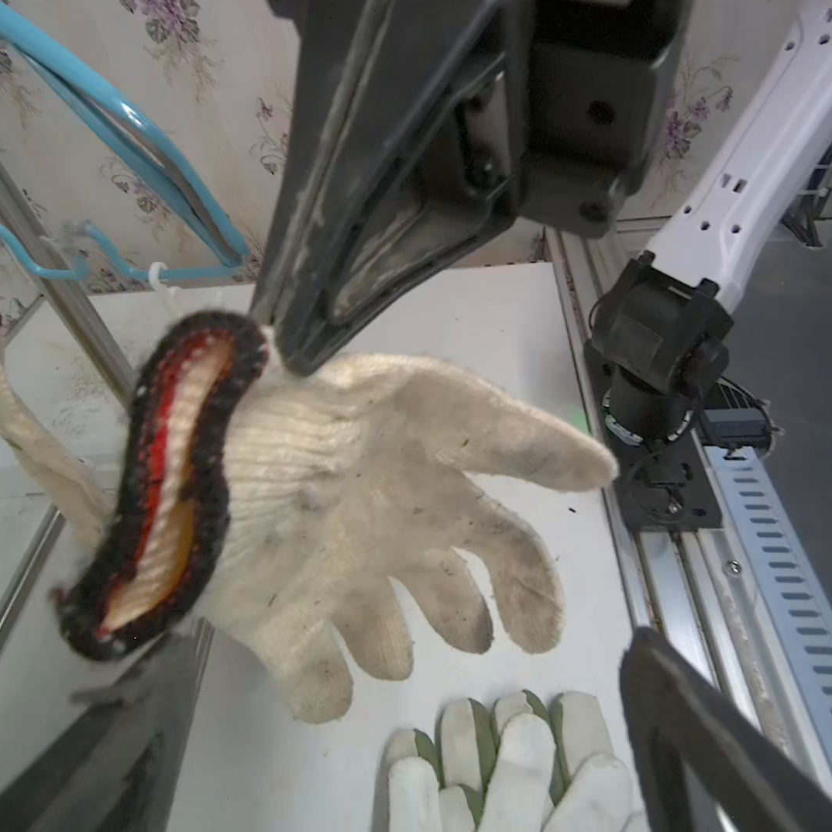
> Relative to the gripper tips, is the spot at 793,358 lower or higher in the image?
Higher.
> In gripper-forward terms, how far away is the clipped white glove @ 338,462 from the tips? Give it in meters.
0.045 meters.
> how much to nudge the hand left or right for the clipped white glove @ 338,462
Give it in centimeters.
1.8 centimeters to the left.
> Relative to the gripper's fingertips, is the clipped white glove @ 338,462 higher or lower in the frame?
Higher.
